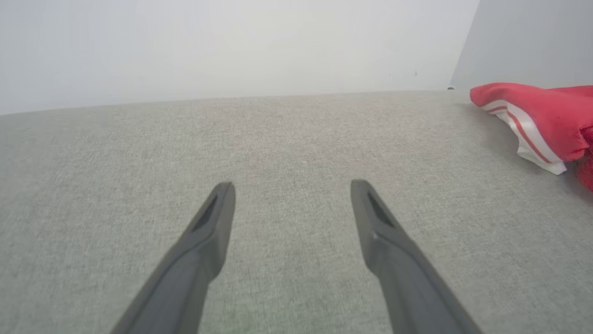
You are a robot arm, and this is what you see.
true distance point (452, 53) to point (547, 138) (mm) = 498
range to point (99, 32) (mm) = 475
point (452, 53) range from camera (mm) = 658
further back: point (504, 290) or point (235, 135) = point (235, 135)
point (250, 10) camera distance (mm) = 511
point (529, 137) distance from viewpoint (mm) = 255
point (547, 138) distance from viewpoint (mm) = 245
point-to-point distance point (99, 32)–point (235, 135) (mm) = 381
